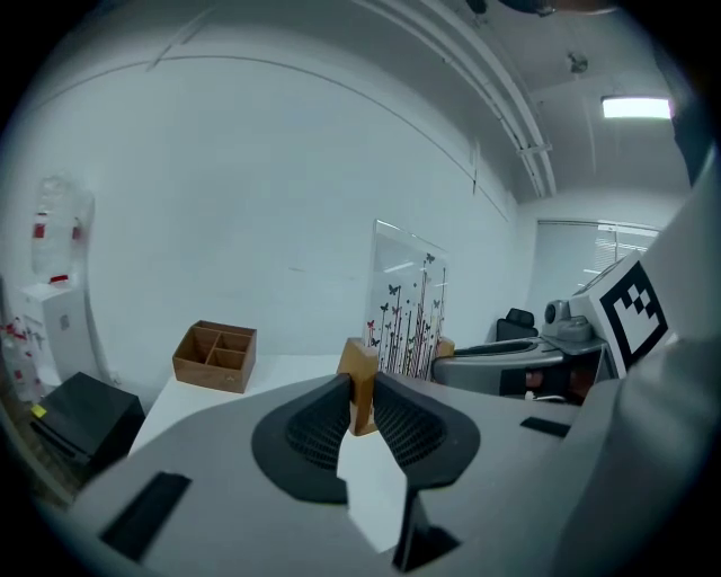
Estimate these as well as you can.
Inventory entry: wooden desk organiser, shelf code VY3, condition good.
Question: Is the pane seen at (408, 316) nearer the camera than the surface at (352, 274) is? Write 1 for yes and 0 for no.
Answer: 1

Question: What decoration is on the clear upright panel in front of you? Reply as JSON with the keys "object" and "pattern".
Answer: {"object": "clear upright panel", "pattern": "butterflies and thin vertical stems"}

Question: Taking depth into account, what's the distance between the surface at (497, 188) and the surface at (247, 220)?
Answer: About 2.318 m.

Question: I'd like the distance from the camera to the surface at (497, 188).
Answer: About 1.438 m.

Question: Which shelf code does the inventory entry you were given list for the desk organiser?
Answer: VY3

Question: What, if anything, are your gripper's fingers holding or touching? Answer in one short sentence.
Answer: My gripper's black fingers are touching a light brown, wooden-looking piece.

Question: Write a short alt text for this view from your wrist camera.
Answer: Fisheye view of a gripper at a white table

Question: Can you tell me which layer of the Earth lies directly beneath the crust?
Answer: The mantle

